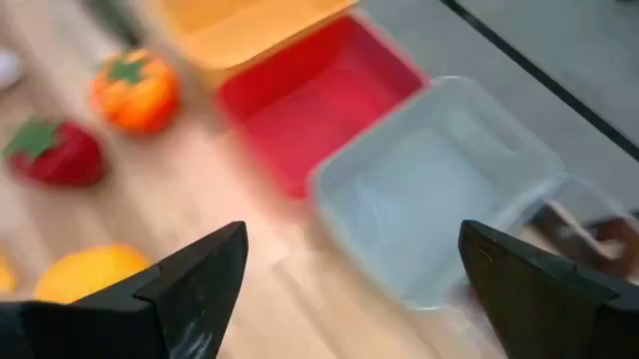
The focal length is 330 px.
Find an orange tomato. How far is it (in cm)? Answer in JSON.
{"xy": [136, 86], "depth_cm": 29.6}
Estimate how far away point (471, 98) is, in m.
0.315
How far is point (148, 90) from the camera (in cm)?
29.9
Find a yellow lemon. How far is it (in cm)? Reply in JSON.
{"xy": [96, 267], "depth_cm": 24.4}
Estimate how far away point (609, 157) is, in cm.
138.8
